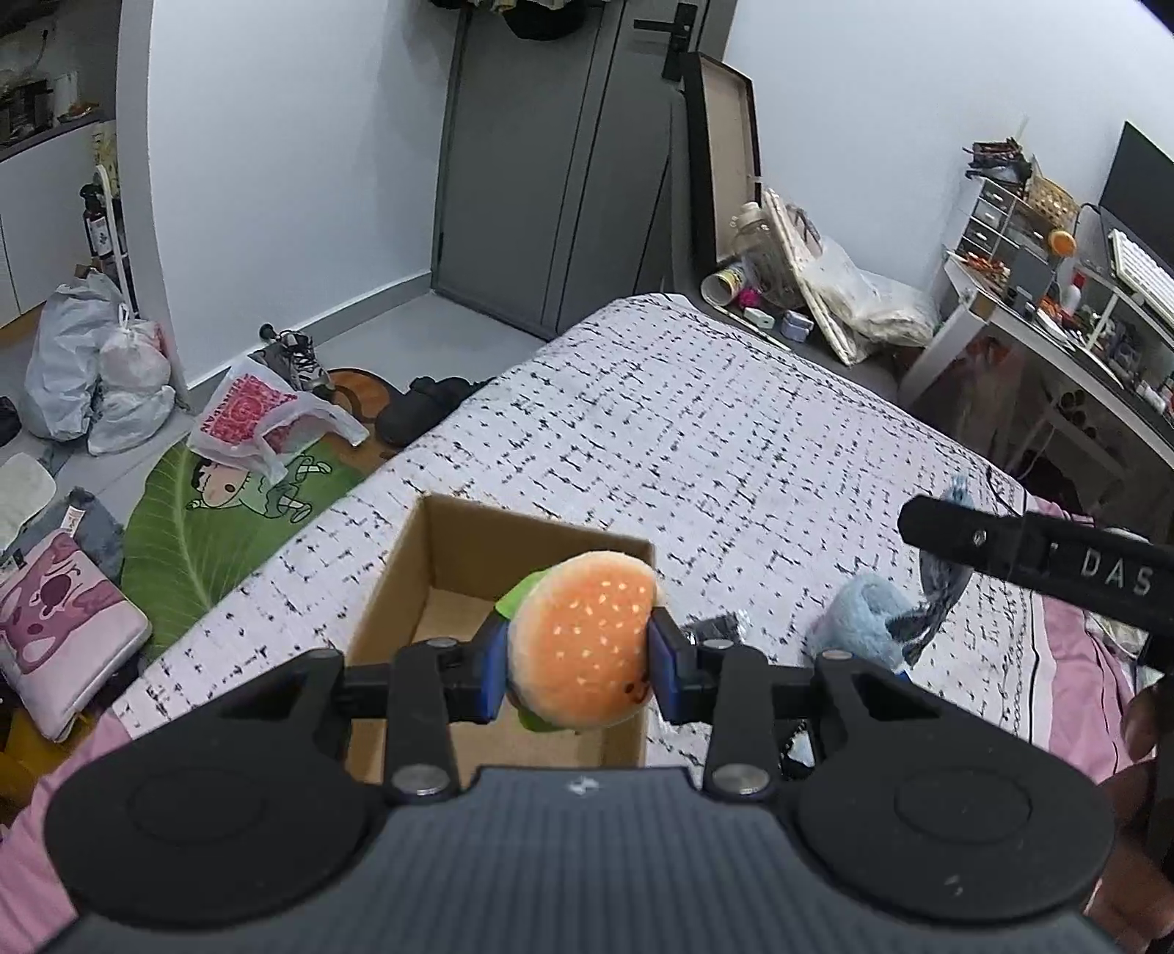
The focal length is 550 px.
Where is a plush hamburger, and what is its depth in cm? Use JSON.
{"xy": [584, 646], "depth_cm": 12.6}
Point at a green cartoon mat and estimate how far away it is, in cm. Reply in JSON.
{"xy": [243, 507], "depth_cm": 91.8}
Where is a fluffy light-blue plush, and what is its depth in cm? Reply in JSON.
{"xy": [859, 617], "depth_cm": 34.5}
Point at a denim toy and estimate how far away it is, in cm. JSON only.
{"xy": [936, 595], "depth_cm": 15.3}
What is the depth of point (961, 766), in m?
0.052
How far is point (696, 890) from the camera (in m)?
0.042
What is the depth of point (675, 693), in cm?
9.9
